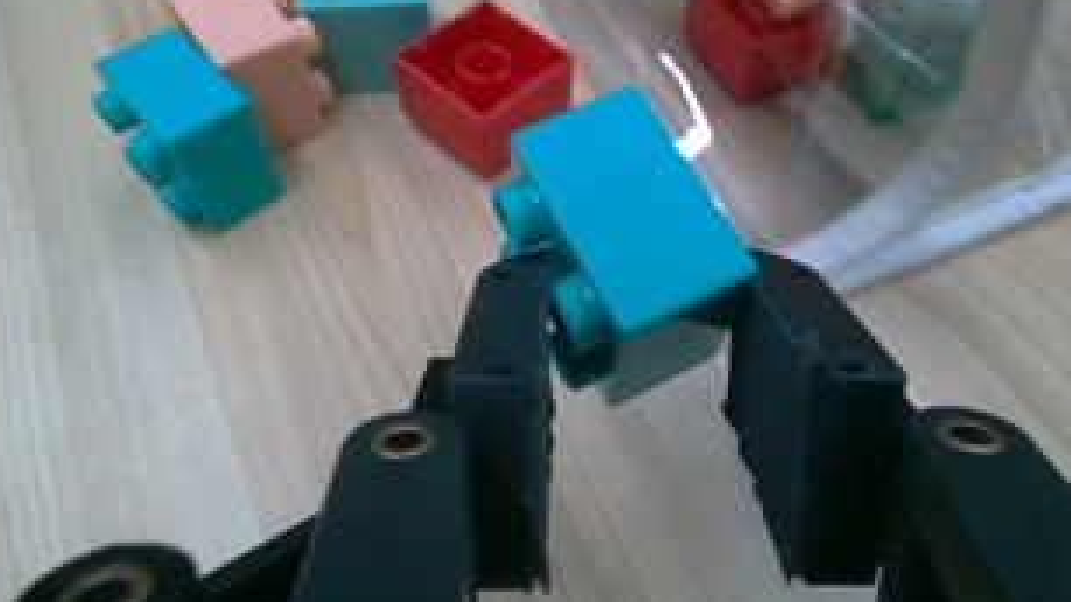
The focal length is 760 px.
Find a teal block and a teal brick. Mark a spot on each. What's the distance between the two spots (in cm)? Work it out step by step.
Teal block: at (197, 152), depth ≈ 15.6 cm
Teal brick: at (362, 1), depth ≈ 18.1 cm
Difference across the image ≈ 4.8 cm
Depth difference = 18.1 - 15.6 = 2.5 cm
Distance = sqrt(difference across the image^2 + depth difference^2) = sqrt(4.8^2 + 2.5^2) = 5.4 cm
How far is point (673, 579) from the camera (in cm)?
14.0
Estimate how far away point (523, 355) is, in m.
0.077
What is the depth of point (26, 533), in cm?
13.7
